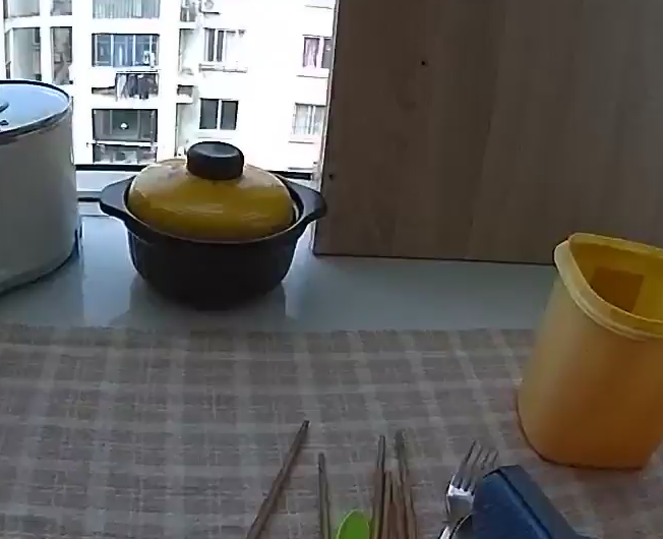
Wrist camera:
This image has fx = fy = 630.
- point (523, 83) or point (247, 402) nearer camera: point (247, 402)
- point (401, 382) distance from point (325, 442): 95 millimeters
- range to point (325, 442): 427 millimeters
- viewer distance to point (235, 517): 360 millimeters
